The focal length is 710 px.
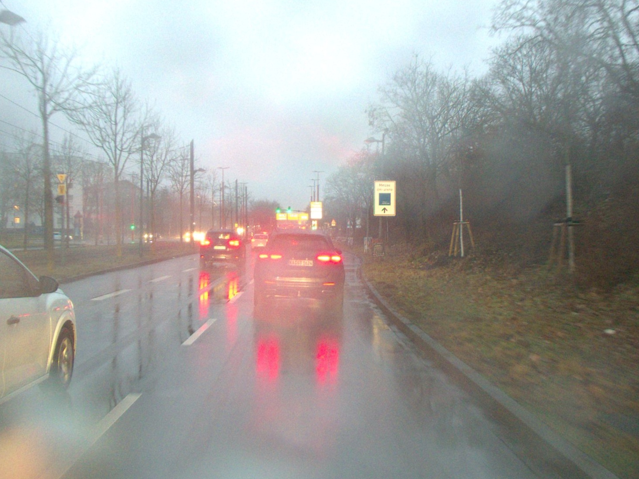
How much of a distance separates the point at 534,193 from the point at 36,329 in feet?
72.0

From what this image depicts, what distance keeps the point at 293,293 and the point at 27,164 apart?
17509 mm

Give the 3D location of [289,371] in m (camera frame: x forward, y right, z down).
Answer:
(13.49, -0.58, 2.40)

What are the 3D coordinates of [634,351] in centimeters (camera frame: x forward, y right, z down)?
(850, 371, 126)

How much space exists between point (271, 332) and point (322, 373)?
122 cm

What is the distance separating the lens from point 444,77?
116ft

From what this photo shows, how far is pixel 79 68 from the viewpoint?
870 inches

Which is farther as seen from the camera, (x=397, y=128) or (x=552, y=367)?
(x=397, y=128)

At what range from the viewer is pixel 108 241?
28.1m

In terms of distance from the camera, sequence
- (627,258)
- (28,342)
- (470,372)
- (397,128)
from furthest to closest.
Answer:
(397,128)
(627,258)
(470,372)
(28,342)

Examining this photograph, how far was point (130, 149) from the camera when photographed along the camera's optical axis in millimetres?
32592

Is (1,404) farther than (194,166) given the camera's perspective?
No

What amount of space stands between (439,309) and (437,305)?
0.92m

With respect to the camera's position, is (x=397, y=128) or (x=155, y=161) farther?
(x=155, y=161)

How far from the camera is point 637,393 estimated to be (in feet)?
21.2

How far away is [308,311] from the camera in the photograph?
44.7 feet

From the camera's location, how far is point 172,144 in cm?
4066

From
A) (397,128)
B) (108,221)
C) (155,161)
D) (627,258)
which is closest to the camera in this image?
(627,258)

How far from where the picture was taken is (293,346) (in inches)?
534

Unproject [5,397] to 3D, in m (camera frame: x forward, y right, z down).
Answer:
(5.21, -2.34, 1.13)

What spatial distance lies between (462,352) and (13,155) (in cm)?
2284

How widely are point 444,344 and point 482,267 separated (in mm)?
11546

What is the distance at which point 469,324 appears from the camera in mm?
11197
